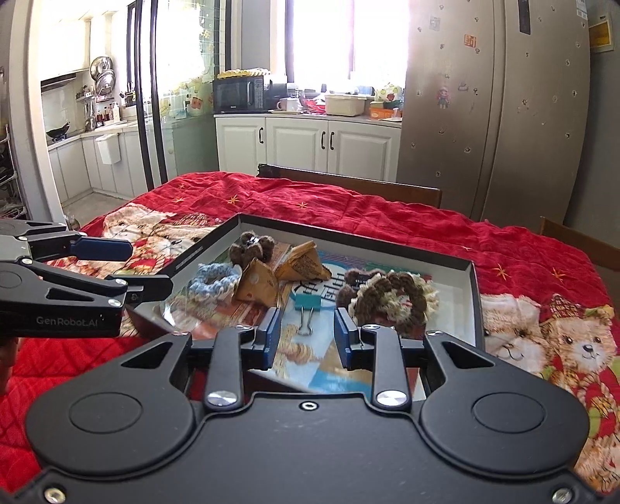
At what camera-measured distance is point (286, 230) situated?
38.3 centimetres

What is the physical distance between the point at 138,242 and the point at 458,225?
532mm

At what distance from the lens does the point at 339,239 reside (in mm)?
359

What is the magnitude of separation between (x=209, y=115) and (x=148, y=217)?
186.6 cm

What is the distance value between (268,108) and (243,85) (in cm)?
24.7

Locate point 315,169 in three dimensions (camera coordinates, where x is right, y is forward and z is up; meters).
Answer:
(0.047, 1.839, 0.482)

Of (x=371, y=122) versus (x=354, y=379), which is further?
(x=371, y=122)

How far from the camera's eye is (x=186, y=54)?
5.579ft

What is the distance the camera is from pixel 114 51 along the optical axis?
8.194 ft

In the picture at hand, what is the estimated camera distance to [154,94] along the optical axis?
1.472 meters

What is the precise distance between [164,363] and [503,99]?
1379 millimetres

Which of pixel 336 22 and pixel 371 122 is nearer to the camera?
pixel 371 122

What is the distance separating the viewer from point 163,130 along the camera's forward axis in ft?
5.689

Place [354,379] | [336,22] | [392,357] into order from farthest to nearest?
[336,22], [354,379], [392,357]

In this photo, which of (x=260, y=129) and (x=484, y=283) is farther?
(x=260, y=129)

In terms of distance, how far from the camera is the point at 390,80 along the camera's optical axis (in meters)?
1.715

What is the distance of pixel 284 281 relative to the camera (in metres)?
0.328

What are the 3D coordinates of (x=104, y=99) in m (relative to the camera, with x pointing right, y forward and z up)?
(-2.625, 2.693, 1.870)

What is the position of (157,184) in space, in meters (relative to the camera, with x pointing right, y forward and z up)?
(-1.058, 1.810, 0.415)

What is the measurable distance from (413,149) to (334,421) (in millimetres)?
1329

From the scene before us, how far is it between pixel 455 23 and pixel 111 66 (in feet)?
12.771

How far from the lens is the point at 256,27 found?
72.01 inches

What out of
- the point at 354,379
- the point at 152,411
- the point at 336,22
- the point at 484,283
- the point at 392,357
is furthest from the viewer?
the point at 336,22
